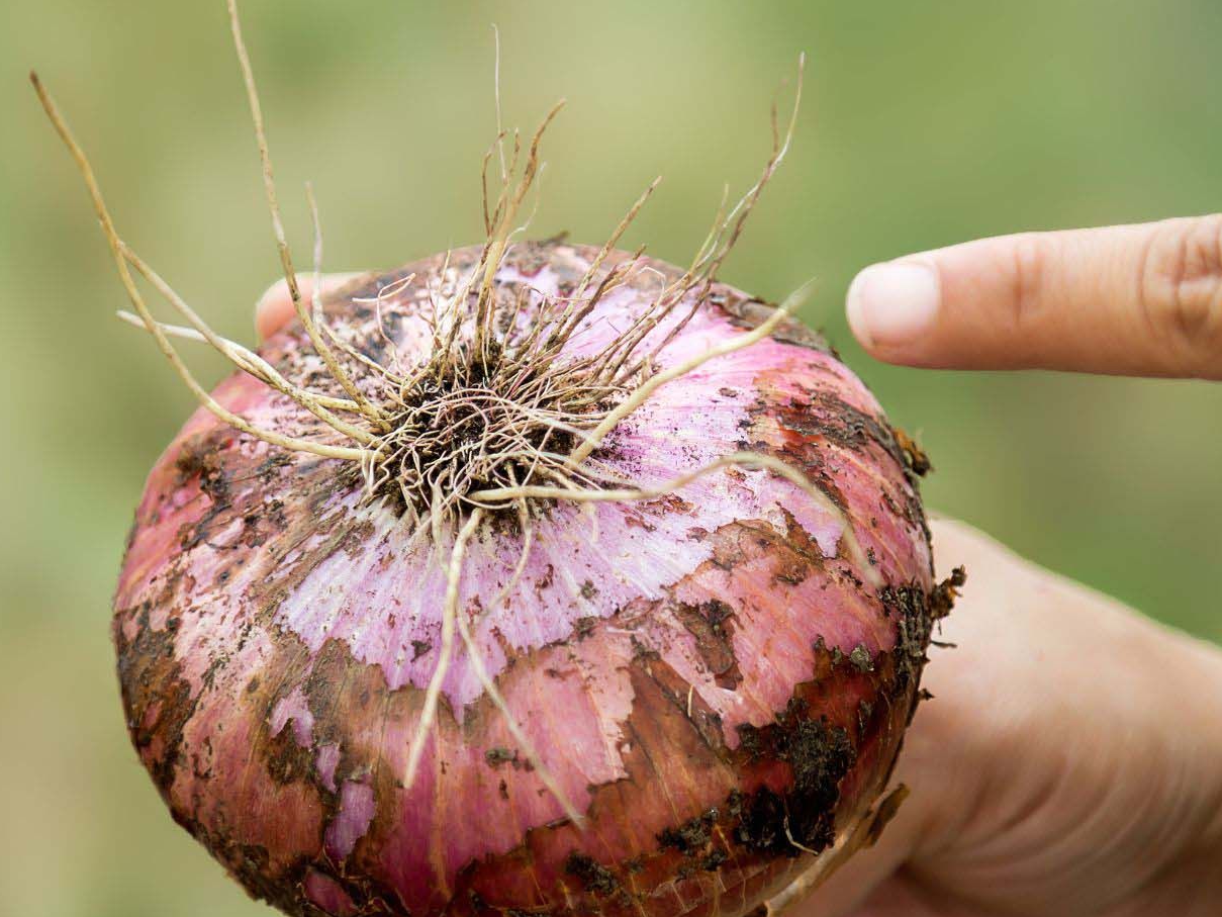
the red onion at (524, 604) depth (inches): 10.0
